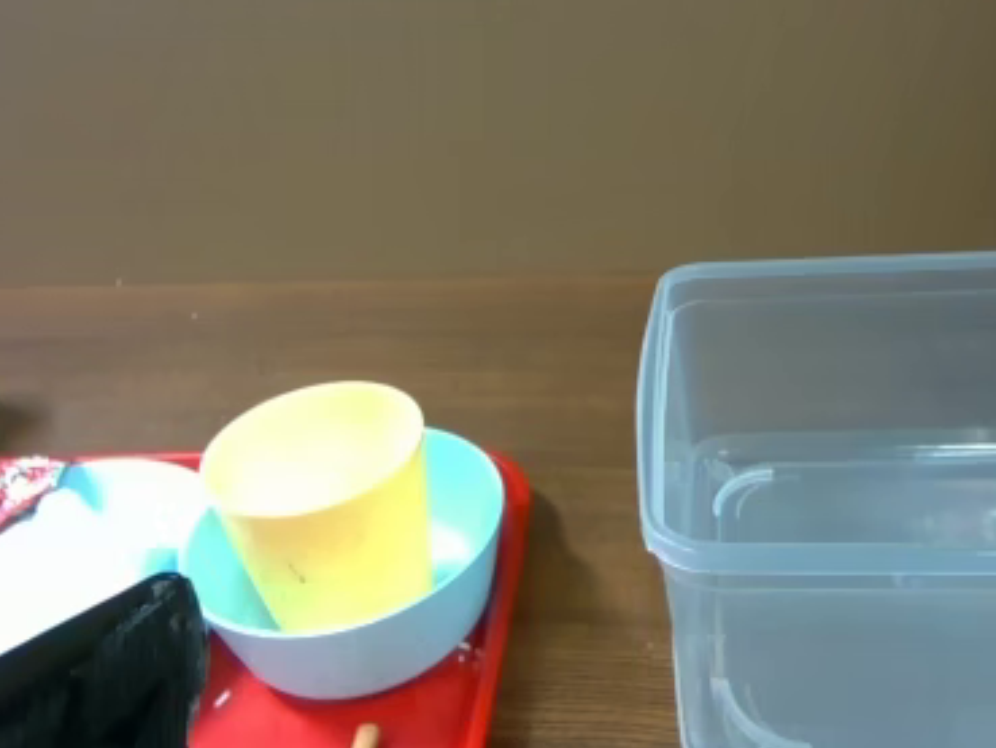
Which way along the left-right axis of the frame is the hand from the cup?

right

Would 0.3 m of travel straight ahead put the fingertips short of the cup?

no

